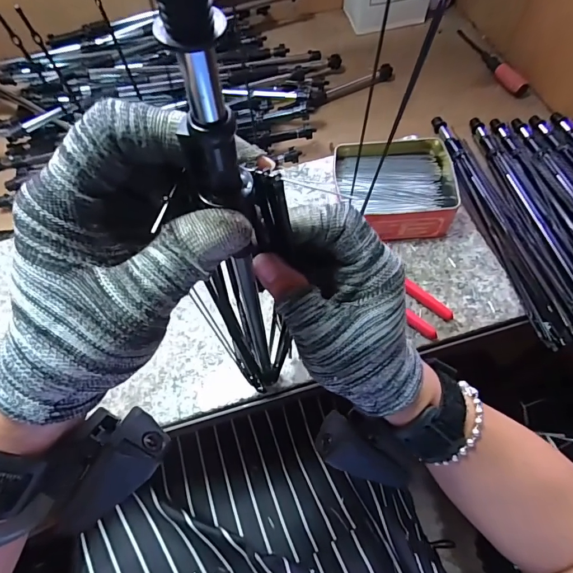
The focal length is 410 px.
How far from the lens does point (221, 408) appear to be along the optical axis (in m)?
0.37

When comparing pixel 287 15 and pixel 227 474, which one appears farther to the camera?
pixel 287 15

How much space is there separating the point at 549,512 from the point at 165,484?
0.41 m

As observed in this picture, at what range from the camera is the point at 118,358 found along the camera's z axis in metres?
0.14

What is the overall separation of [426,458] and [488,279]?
9.20 inches

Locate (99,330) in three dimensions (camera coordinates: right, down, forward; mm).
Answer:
(-63, 15, 137)

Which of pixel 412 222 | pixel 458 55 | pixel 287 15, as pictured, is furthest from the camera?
pixel 287 15

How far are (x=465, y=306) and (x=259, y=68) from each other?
0.40m

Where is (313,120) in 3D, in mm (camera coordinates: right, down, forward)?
(38, -233, 570)

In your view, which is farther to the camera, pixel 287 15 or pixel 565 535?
pixel 287 15

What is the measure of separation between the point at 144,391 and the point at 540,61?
2.140ft

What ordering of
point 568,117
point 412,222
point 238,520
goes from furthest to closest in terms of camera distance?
point 568,117, point 238,520, point 412,222

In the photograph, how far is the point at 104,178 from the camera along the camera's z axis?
0.448ft

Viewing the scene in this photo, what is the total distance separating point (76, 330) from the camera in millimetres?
137

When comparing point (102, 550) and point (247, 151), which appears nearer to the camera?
point (247, 151)

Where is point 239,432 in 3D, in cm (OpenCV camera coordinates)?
(-6.2, 19.5, 54.3)

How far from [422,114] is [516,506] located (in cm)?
48.6

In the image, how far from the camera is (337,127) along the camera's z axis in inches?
21.99

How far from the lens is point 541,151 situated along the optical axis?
0.50 meters

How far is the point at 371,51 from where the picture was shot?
0.62m

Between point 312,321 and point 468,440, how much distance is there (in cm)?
12.8

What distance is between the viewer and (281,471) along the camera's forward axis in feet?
1.66

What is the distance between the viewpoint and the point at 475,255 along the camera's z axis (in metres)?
0.43
